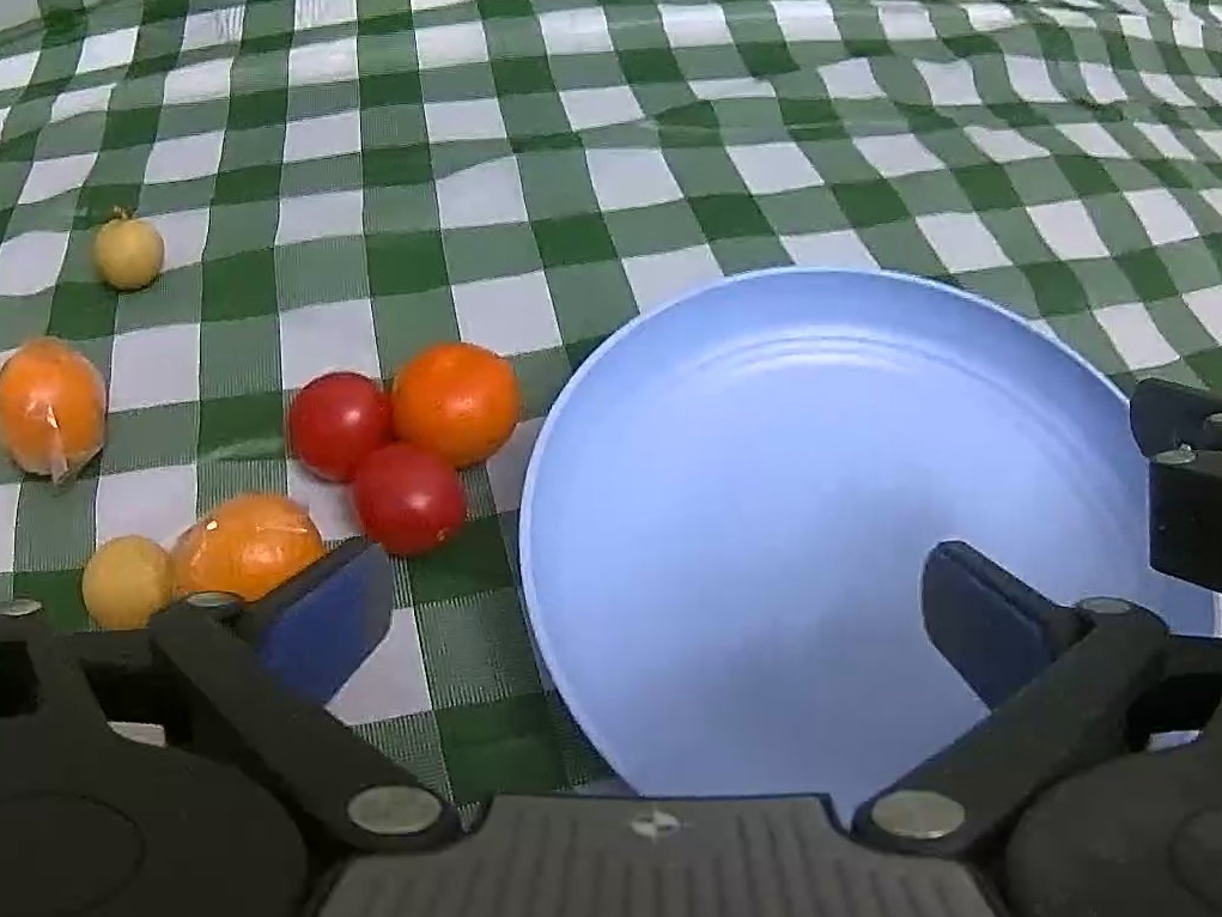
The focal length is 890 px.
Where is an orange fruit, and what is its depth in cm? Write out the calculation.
Position in the image: (456, 398)
Edges: (399, 372), (512, 429)
Span in the image = √((512 − 399)² + (429 − 372)²) = 127 px
Physical span ≈ 3.7 cm
Depth = focal length × physical span ÷ span in the image = 890 × 3.7 ÷ 127 = 25.9 cm
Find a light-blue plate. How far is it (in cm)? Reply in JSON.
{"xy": [748, 479], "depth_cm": 25.8}
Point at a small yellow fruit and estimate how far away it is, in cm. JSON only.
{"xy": [131, 576], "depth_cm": 19.3}
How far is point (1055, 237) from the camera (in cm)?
36.1
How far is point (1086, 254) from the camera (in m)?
0.359
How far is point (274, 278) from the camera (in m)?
0.293
